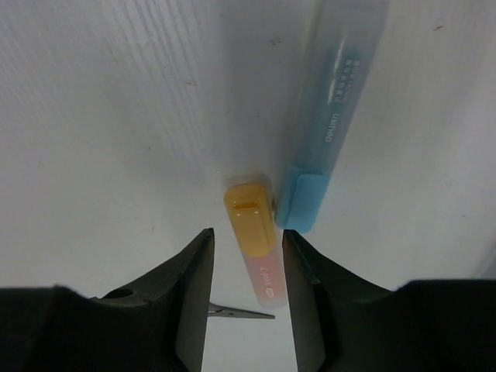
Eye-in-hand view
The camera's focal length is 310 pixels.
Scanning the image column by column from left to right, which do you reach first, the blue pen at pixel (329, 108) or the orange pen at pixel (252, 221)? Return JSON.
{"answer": "the orange pen"}

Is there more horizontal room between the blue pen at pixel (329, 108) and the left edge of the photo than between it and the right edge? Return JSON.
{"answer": "yes"}

